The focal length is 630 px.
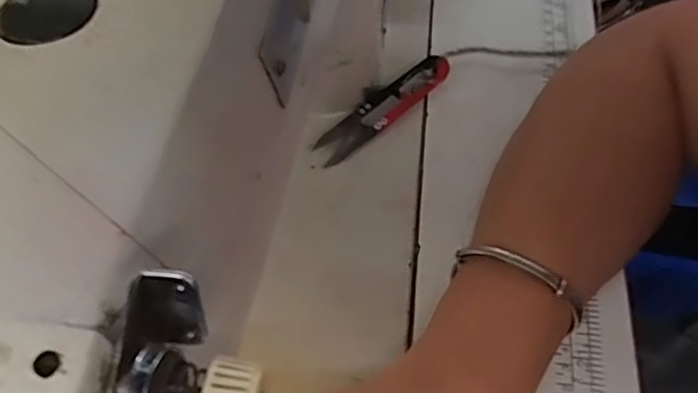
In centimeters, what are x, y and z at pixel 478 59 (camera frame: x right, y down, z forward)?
(8.6, -9.1, 41.6)

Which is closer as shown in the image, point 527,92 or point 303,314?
point 303,314

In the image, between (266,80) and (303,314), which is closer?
(266,80)

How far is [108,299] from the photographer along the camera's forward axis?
0.360ft

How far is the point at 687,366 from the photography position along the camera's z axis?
101.1 cm

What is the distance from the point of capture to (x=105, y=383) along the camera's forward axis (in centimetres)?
10.2

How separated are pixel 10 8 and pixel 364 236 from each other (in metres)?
0.240

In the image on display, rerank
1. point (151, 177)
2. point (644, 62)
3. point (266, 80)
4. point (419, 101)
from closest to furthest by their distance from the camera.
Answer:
point (151, 177)
point (266, 80)
point (644, 62)
point (419, 101)

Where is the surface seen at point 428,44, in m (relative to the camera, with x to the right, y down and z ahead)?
(0.056, -0.106, 0.438)

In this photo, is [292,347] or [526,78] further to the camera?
[526,78]

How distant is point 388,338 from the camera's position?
0.320m

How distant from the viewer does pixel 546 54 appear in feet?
1.351

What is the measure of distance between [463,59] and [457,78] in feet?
0.047

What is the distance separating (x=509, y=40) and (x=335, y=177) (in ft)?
0.486

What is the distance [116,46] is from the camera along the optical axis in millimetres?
133

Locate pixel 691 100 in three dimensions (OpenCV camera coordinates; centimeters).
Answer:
(17.3, -4.9, 31.7)

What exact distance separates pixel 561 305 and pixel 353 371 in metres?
0.107

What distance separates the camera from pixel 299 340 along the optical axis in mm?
321

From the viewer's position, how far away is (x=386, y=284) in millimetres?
341

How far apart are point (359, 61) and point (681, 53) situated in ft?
0.556

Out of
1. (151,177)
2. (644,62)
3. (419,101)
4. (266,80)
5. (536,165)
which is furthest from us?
(419,101)

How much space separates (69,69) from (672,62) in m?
0.280

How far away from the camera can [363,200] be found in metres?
0.365
